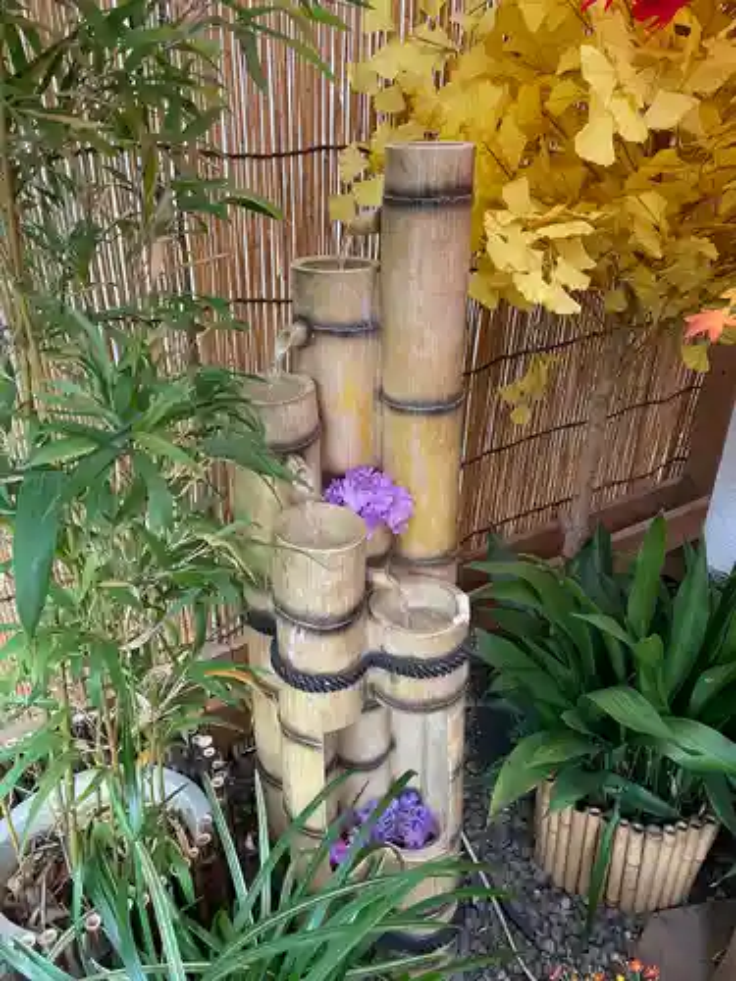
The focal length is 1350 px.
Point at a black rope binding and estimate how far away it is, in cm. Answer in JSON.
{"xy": [364, 666], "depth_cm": 158.8}
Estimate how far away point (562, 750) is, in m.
1.805
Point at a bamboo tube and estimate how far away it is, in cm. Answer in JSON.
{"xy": [424, 332], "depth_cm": 152.1}
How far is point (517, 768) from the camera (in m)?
1.814
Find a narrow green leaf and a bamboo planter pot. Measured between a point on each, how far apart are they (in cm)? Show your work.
Narrow green leaf: at (36, 542), depth: about 112.1 cm
Bamboo planter pot: at (632, 856), depth: about 185.6 cm
Gap in the image plane: about 78.8 cm
Depth gap = 185.6 - 112.1 = 73.5 cm
Distance = sqrt(gap in the image plane^2 + depth gap^2) = sqrt(78.8^2 + 73.5^2) = 107.8 cm
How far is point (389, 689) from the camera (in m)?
1.609
